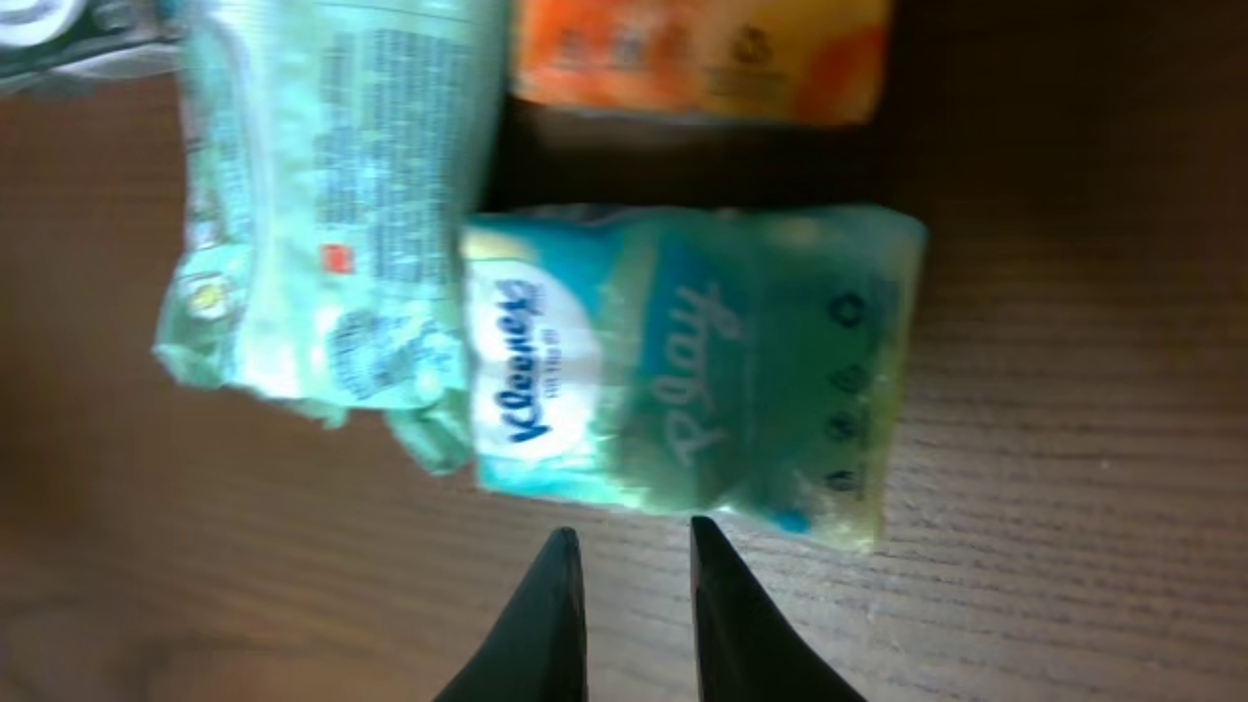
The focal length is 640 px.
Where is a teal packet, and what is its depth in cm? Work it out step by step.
Position in the image: (687, 332)
Endpoints: (469, 317), (899, 383)
Size in the image = √((899 - 469)² + (383 - 317)²) = 435 px
Real size ≈ 7.0 cm
Distance from the camera = focal length · real size / size in the image = 640 · 7.0 / 435 = 10.3 cm
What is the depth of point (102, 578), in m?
0.217
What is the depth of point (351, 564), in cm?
17.8
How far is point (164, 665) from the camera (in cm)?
22.0
